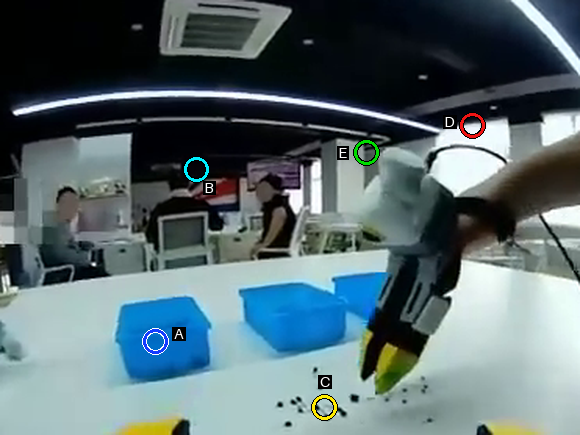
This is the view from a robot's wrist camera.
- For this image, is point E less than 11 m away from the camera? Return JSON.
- {"answer": true}
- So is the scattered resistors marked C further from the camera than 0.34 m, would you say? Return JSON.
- {"answer": false}
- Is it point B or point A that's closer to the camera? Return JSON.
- {"answer": "point A"}
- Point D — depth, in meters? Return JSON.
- {"answer_m": 4.56}
